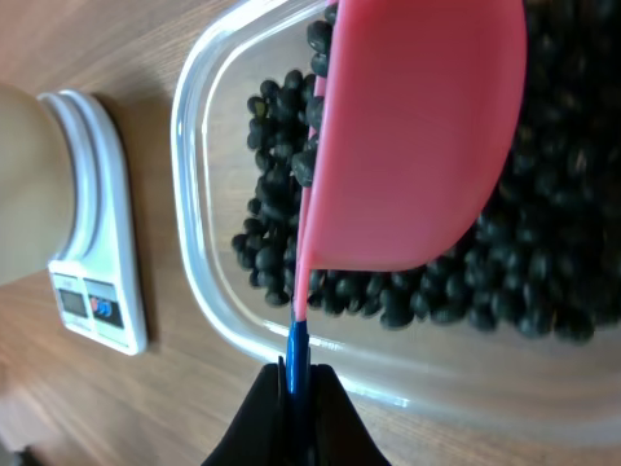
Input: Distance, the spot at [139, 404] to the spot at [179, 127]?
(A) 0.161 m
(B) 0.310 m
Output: (B) 0.310 m
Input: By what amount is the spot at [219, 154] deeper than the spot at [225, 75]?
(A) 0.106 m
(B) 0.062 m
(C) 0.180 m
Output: (A) 0.106 m
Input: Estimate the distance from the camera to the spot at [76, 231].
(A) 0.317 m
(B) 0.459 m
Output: (A) 0.317 m
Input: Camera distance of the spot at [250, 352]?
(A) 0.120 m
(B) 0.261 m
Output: (B) 0.261 m
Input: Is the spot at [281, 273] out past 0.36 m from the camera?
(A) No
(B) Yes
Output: (A) No
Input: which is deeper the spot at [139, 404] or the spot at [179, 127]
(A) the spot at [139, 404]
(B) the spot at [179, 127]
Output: (A) the spot at [139, 404]
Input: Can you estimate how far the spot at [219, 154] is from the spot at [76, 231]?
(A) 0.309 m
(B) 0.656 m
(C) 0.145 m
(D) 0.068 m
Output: (C) 0.145 m
